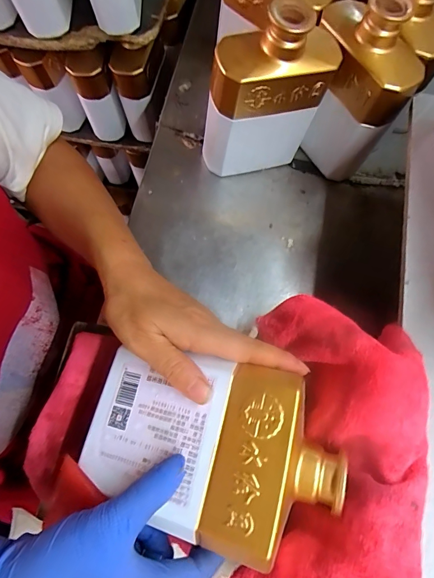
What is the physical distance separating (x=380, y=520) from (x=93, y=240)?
0.26 meters

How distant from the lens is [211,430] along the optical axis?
0.22 metres

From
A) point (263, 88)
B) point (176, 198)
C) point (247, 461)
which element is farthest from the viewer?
point (176, 198)

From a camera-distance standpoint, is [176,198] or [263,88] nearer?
[263,88]

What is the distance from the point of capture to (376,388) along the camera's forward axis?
0.21 metres

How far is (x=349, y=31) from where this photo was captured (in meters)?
0.31

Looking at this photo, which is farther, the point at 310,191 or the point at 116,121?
the point at 116,121

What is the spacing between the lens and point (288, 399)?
21.7cm

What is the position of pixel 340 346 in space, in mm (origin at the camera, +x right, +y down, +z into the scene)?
(83, 39, 237)

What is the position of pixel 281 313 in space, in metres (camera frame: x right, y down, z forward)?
(0.055, 0.022, 0.305)

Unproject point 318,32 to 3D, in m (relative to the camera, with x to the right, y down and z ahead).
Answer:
(0.093, -0.235, 0.322)

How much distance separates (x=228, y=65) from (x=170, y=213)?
158mm

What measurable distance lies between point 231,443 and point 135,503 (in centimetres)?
6.4

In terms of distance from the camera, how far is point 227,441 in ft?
0.71

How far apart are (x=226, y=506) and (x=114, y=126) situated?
58.3 cm

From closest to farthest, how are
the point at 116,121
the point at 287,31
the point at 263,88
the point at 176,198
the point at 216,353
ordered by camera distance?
the point at 216,353
the point at 287,31
the point at 263,88
the point at 176,198
the point at 116,121

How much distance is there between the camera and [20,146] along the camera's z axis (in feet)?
0.98

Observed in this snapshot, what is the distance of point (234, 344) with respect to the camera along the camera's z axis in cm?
23.7

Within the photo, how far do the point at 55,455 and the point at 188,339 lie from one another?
14.7 centimetres

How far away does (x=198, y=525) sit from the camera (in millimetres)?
205

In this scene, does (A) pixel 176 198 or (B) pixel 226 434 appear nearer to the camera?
(B) pixel 226 434

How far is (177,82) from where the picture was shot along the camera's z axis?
45.6 centimetres

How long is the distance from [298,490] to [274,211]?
28.8 cm
